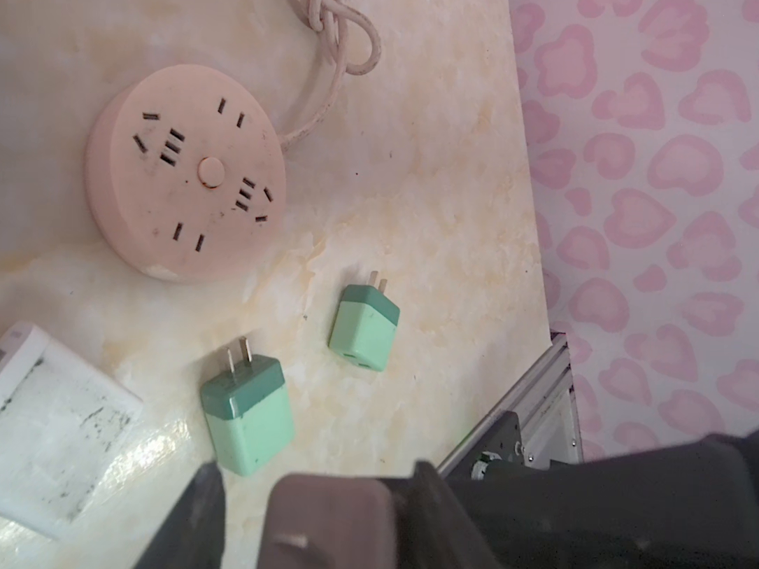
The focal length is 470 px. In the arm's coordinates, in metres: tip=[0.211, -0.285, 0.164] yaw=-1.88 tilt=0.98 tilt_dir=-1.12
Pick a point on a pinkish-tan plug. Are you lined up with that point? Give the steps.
Pinkish-tan plug: pixel (325, 537)
Where the gripper would land, going straight down: (77, 398)
Error right in the picture ≈ -0.016 m (measured parallel to the ground, though from here the point appears right of the landing spot)
Error up in the picture ≈ 0.001 m
Picture right, in the arm's axes = (cos(yaw), sin(yaw)) = (cos(-1.88), sin(-1.88)) = (-0.304, -0.953)
Picture up, in the arm's axes = (-sin(yaw), cos(yaw)) = (0.953, -0.304)
Move = error right × picture right + error up × picture up = -0.016 × (-0.304, -0.953) + 0.001 × (0.953, -0.304) = (0.006, 0.015) m
Target = tip + move = (0.211, -0.285) + (0.006, 0.015) = (0.217, -0.270) m
Length of the move = √(0.006² + 0.015²) = 0.016 m
Lined up (within 0.02 m)? 0.016 < 0.02, so yes
